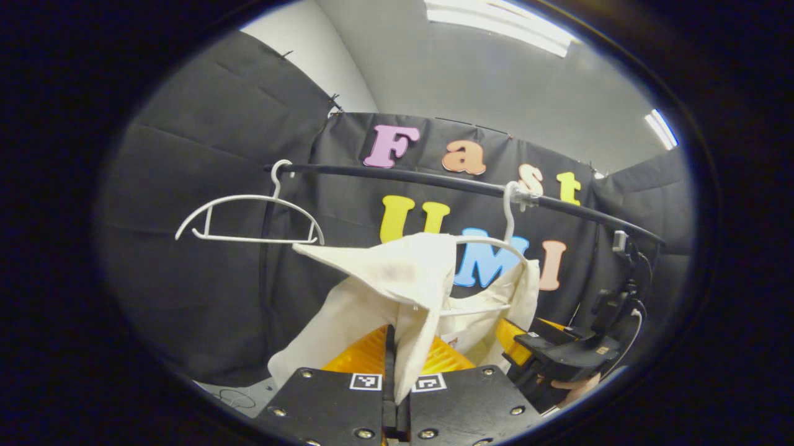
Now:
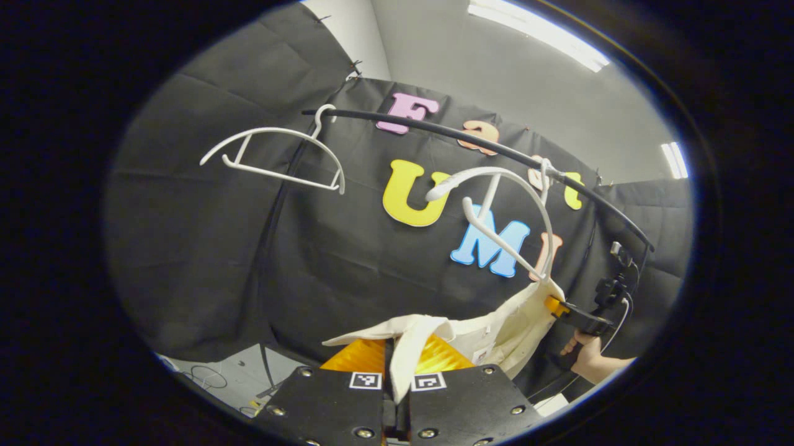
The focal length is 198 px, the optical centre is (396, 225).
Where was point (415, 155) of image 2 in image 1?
[405, 188]
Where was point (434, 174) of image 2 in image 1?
[425, 205]
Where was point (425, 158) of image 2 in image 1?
[415, 190]
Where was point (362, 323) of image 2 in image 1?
hidden
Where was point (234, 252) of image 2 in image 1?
[248, 295]
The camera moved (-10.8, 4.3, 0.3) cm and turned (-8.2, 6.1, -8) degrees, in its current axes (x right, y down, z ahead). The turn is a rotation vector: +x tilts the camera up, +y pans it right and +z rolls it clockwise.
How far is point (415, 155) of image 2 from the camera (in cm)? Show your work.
Match in image 1: (405, 188)
Lens distortion: too large to triangulate
Depth ~ 86.8 cm
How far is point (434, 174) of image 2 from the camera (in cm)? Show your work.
Match in image 1: (425, 205)
Lens distortion: too large to triangulate
Depth ~ 87.0 cm
